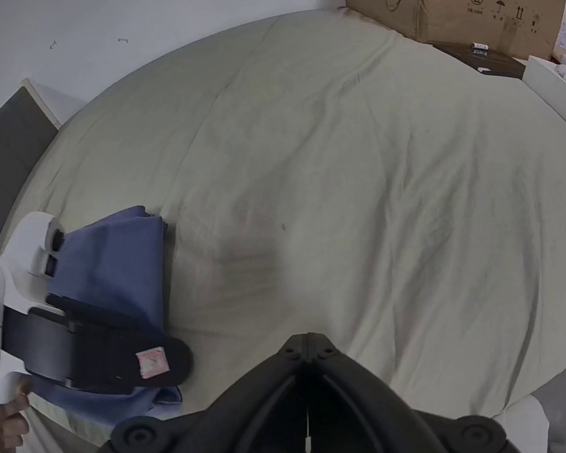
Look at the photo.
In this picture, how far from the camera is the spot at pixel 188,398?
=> Around 14.0 cm.
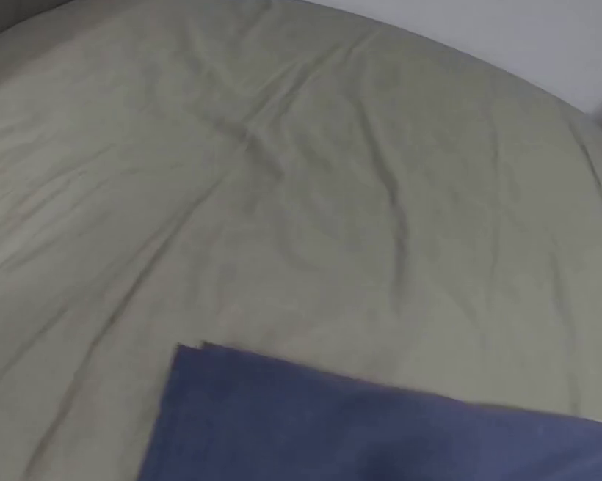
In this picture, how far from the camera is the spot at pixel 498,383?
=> Around 26.3 cm.
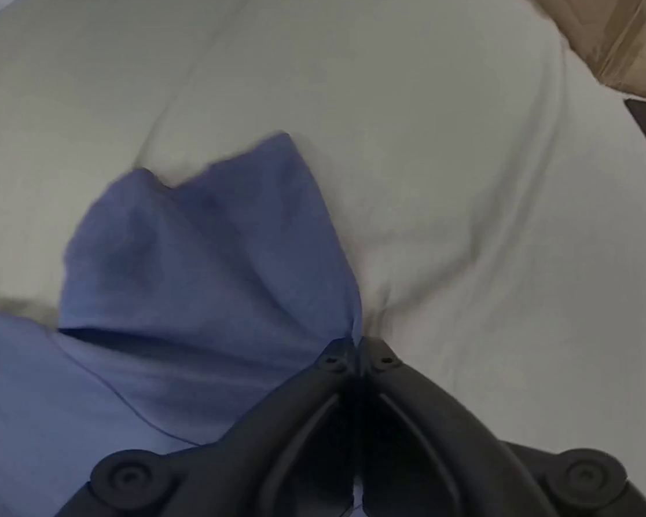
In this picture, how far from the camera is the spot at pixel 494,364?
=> Around 15.1 cm.
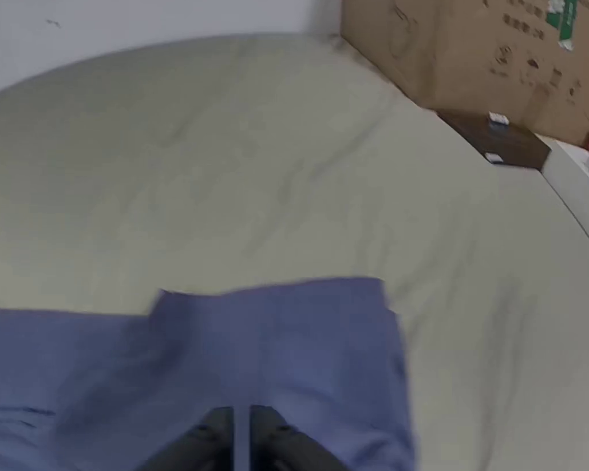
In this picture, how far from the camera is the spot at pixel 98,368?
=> Around 18.8 cm.
